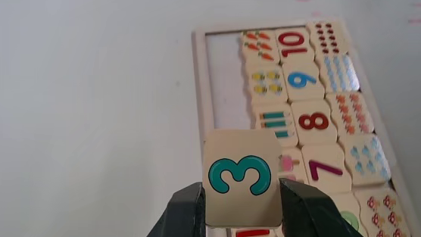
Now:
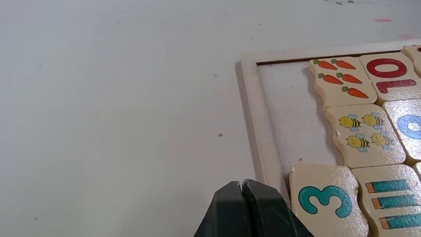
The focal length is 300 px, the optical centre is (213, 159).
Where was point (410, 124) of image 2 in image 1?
[295, 78]
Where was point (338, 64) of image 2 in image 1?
[259, 35]
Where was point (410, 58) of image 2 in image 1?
[309, 32]
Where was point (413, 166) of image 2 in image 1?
[290, 104]
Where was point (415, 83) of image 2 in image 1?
[306, 50]
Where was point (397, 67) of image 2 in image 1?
[298, 38]
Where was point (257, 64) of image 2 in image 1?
[205, 34]
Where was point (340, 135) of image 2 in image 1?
[251, 84]
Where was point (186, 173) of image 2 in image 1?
[156, 107]
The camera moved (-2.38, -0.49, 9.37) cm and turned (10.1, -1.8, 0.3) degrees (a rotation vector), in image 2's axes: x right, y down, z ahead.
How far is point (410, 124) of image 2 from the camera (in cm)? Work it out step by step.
Match in image 1: (295, 78)
Lens distortion: small
Corrected for the turn = (295, 78) rotated by (-10.1, 1.8, -0.3) degrees = (302, 132)
Parallax in x = 302 - 410 = -108 px
Pixels from centre = 302 - 213 = 89 px
Depth = (focal length * move right - pixels from centre * move ahead) / parallax = (300 * (-2.38) - 89 * 9.37) / (-108) = (-714 - 833.93) / (-108) = -1547.93 / (-108) = 14.3 cm
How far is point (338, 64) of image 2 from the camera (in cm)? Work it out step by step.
Match in image 1: (259, 35)
Lens distortion: small
Corrected for the turn = (259, 35) rotated by (-10.1, 1.8, -0.3) degrees = (265, 93)
Parallax in x = 265 - 338 = -73 px
Pixels from centre = 265 - 213 = 52 px
Depth = (focal length * move right - pixels from centre * move ahead) / parallax = (300 * (-2.38) - 52 * 9.37) / (-73) = (-714 - 487.24) / (-73) = -1201.24 / (-73) = 16.5 cm
